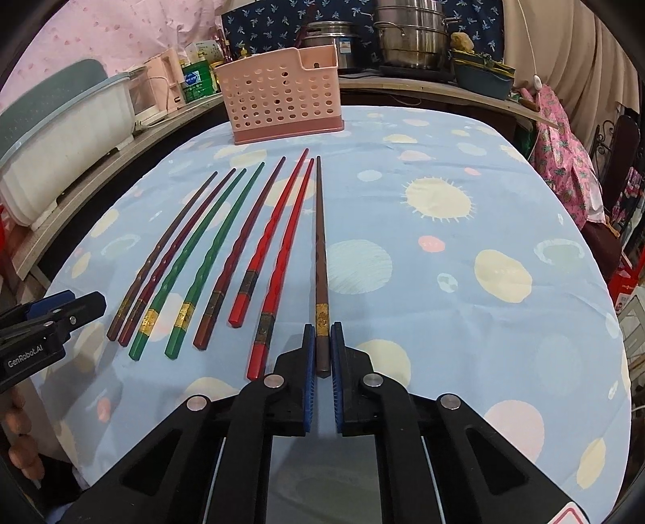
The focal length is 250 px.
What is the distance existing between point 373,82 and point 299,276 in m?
0.707

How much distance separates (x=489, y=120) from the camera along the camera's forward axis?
23.50 inches

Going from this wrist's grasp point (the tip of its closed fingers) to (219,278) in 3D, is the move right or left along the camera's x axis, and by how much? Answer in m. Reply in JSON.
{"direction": "left", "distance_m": 0.074}

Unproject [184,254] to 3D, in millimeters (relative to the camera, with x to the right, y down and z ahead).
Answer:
(-119, -14, 188)

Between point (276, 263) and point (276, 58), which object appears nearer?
point (276, 263)

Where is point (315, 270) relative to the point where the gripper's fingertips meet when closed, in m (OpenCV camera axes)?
(-0.007, -0.037, 0.033)

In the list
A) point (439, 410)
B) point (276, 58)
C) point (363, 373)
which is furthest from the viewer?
point (276, 58)

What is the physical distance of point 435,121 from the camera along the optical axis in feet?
1.189

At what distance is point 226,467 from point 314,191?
0.220m

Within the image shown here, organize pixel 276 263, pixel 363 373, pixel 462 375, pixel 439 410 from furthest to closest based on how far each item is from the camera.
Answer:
1. pixel 276 263
2. pixel 462 375
3. pixel 363 373
4. pixel 439 410

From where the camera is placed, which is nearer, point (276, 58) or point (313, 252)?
point (313, 252)

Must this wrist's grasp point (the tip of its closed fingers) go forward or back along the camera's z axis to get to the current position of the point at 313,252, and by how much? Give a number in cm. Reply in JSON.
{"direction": "forward", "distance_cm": 4.4}

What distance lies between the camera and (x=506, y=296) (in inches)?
5.02

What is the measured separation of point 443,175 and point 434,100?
617 mm

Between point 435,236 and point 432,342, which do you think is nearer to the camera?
point 432,342

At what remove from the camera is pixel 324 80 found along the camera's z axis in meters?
0.283

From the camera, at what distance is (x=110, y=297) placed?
0.171 meters

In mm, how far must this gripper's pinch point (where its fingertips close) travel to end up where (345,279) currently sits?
41

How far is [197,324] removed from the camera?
5.62 inches

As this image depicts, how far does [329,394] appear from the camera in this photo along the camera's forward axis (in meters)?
0.110

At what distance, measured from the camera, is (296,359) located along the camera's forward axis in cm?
8.9

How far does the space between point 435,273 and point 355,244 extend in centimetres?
5.8

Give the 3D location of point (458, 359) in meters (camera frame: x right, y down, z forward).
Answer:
(0.069, 0.046, 0.110)

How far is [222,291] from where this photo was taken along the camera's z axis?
15.5 centimetres

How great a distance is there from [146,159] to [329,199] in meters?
0.486

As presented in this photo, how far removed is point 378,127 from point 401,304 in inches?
12.51

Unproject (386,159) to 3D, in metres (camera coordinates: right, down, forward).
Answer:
(0.070, -0.126, 0.255)
